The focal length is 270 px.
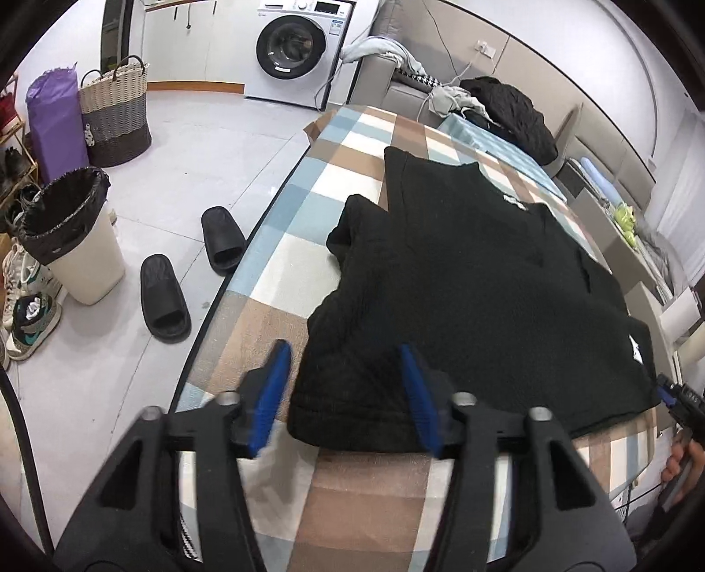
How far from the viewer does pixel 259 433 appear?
6.4 cm

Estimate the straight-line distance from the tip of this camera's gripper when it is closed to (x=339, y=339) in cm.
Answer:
0.6

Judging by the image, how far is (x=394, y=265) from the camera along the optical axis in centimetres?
18.6

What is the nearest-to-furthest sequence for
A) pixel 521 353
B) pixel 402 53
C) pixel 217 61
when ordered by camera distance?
pixel 521 353
pixel 402 53
pixel 217 61

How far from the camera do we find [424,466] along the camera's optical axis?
13.2 cm

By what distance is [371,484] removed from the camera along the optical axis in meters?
0.121

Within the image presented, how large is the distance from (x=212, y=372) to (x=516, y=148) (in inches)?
78.14

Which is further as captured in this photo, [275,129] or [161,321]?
[275,129]

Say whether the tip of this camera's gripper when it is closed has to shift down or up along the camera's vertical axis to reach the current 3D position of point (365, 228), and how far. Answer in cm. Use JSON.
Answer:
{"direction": "up", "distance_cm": 7.0}

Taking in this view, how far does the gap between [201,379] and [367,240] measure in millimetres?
140

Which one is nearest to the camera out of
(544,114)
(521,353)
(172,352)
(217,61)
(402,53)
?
(521,353)

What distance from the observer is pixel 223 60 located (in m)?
1.580

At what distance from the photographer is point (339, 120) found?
0.399 meters

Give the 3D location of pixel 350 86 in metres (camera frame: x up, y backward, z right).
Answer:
(1.311, -1.515, 0.052)

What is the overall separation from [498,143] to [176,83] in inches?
110.25

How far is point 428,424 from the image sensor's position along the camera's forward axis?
0.222 feet

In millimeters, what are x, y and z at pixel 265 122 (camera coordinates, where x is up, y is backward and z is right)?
(1032, -1532, -518)

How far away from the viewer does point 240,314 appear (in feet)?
0.543

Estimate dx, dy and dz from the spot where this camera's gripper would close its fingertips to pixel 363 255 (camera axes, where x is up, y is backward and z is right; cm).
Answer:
(4.8, -4.4, 1.4)

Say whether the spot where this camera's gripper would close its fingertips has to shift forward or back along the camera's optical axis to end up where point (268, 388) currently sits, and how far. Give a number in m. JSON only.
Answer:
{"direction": "back", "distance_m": 0.051}

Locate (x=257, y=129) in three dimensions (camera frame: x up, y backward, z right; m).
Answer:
(0.916, -1.439, -0.531)

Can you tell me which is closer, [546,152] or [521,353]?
[521,353]

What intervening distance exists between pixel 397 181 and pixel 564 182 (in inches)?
129.19

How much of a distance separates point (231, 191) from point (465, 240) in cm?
103.5

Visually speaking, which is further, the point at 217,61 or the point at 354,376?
the point at 217,61

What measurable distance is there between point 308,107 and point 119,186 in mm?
1545

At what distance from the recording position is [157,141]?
1.167 m
